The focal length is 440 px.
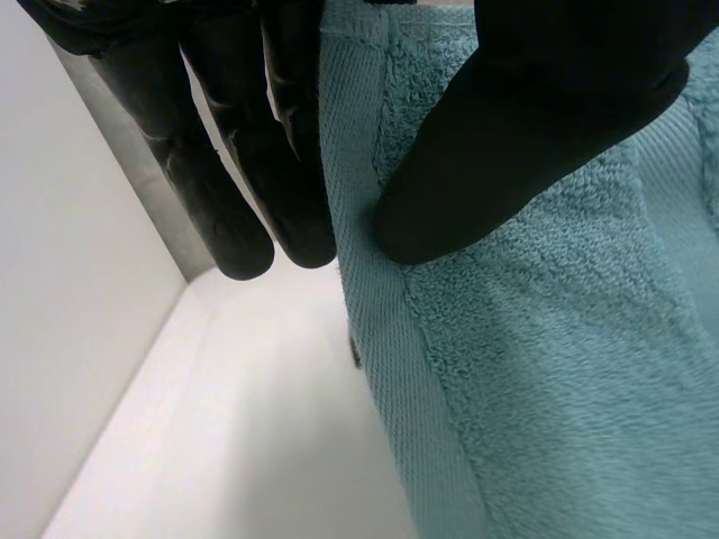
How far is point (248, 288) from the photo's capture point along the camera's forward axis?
478 millimetres

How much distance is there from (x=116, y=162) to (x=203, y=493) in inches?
17.14

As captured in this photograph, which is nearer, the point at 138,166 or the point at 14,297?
the point at 14,297

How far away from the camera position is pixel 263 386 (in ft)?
1.050

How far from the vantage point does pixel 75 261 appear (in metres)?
0.375

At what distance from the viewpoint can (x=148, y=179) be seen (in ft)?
1.843

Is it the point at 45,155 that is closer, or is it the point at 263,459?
the point at 263,459

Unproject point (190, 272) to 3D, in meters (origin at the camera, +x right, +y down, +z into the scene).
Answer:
(-0.233, -0.001, 0.604)

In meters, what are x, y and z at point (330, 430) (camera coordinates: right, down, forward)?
(-0.018, 0.098, 0.272)

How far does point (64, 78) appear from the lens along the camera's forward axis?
0.491 m

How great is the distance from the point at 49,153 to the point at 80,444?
0.882 feet

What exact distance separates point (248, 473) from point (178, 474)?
4.9 cm

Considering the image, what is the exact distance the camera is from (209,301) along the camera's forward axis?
0.485m

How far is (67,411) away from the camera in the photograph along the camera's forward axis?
0.299 meters

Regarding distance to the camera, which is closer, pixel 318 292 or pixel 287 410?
pixel 287 410

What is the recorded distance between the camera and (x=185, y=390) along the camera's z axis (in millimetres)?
341

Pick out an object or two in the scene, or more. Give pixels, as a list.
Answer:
- towel [562, 372]

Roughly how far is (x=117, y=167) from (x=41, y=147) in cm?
13.6
